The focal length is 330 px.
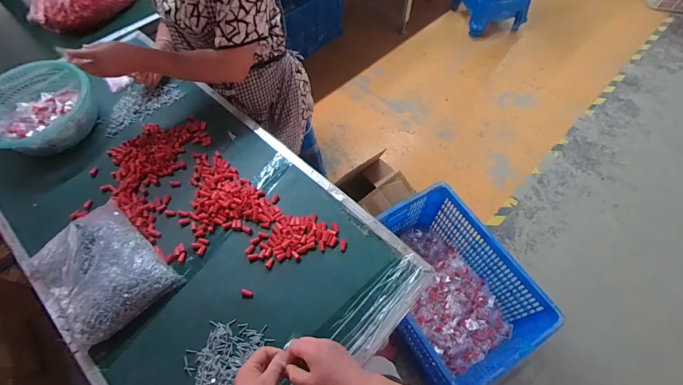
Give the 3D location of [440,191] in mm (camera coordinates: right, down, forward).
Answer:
(387, -6, 1301)

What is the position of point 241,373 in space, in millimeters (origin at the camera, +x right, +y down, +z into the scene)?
(-150, 273, 502)

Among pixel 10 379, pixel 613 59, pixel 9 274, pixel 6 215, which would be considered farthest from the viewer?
pixel 613 59

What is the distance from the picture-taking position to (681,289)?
1.365 m

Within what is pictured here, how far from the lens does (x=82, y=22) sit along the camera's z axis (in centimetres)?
111.2

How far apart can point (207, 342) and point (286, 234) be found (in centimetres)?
25.7

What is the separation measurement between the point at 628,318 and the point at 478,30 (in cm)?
181.7

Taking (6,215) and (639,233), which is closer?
(6,215)

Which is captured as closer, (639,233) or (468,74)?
(639,233)

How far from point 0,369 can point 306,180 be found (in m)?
1.116

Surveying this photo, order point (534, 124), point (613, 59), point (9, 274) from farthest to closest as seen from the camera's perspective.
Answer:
point (613, 59) → point (534, 124) → point (9, 274)

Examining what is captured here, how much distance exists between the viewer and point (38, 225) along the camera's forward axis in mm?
770

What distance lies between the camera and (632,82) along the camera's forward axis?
6.768ft

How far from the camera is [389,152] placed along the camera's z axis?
1.791 metres

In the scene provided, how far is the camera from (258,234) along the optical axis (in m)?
0.751

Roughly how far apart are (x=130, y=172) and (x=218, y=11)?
45.0cm

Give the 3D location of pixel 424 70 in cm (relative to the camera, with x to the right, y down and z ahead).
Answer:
(53.1, -77.9, 211.8)

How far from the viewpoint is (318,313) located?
2.192 feet

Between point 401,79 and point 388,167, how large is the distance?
0.771m

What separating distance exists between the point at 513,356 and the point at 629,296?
824mm

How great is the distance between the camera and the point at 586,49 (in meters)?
2.102

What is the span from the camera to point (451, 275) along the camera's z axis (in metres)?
1.367

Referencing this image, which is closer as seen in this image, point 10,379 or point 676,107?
point 10,379
